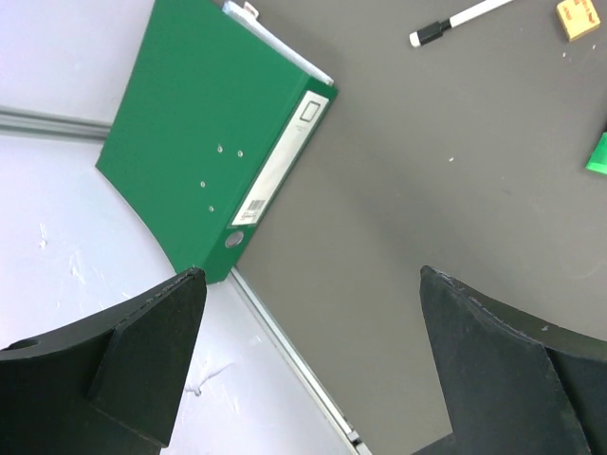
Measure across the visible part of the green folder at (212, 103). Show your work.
Actual span ≈ 31.9 cm
Endpoints: (142, 220), (258, 27)
Span in the image = √((258 − 142)² + (220 − 27)²) = 225 px
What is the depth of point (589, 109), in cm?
32.6
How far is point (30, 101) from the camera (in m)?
0.547
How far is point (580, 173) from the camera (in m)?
0.333
